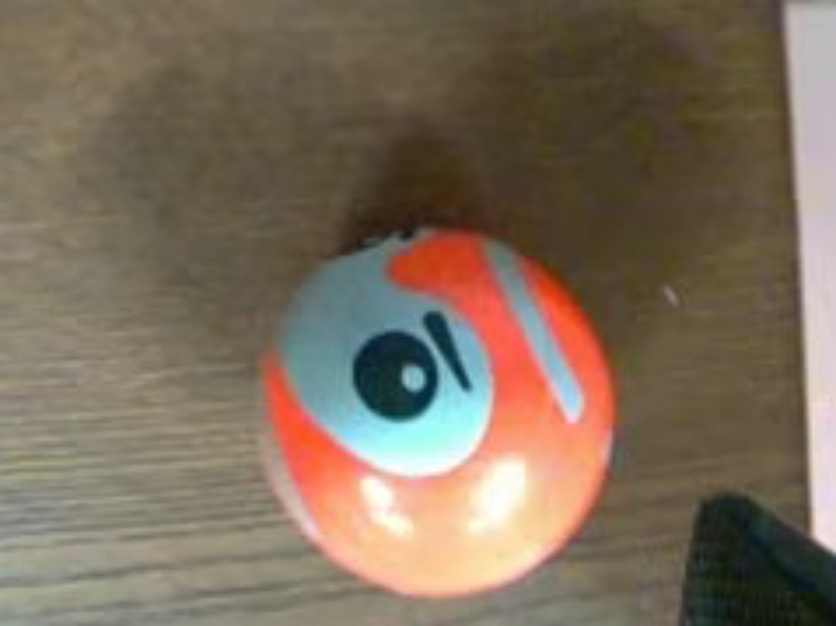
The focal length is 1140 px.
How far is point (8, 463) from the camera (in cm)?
22.9
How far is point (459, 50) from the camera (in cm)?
21.7
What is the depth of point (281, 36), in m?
0.218
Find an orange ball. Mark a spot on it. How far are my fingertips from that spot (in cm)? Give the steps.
Where the fingertips would meet: at (296, 562), depth ≈ 9.5 cm
Orange ball: at (435, 379), depth ≈ 16.7 cm
Forward = object depth - fingertip depth = 16.7 - 9.5 = 7.2 cm
Right of the fingertips ≈ 2.0 cm
Down from the fingertips ≈ -0.2 cm
Distance = √(forward² + right² + down²) = √(7.2² + 2.0² + (-0.2)²) = 7.5 cm
